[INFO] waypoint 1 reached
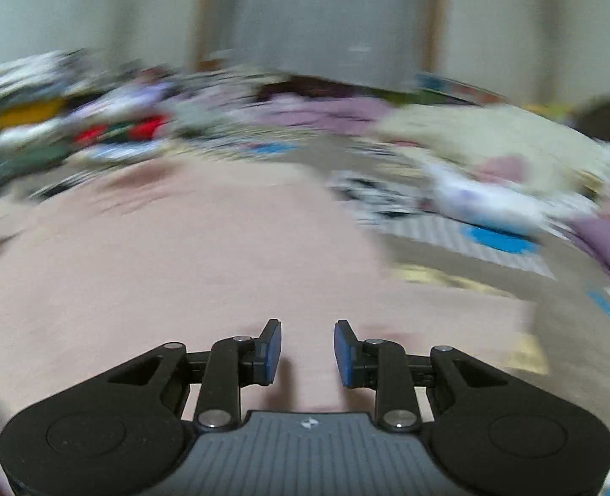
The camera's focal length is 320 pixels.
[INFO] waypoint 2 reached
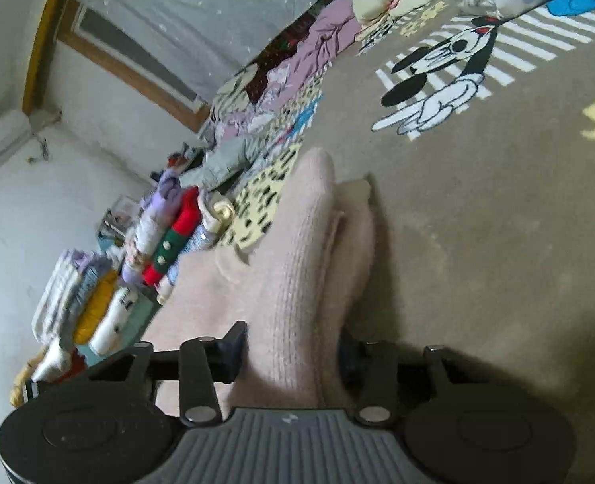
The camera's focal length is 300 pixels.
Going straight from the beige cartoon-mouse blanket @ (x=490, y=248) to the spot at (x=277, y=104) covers one thousand one hundred ninety-three millimetres.
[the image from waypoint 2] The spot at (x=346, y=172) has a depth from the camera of two hundred seventy-seven millimetres.
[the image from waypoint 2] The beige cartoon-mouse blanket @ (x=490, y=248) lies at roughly one hundred twelve millimetres from the camera.
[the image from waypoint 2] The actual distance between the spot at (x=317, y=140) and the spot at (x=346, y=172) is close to one hundred seventy-four millimetres.
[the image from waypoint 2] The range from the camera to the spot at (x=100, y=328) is five hundred thirty-one millimetres.
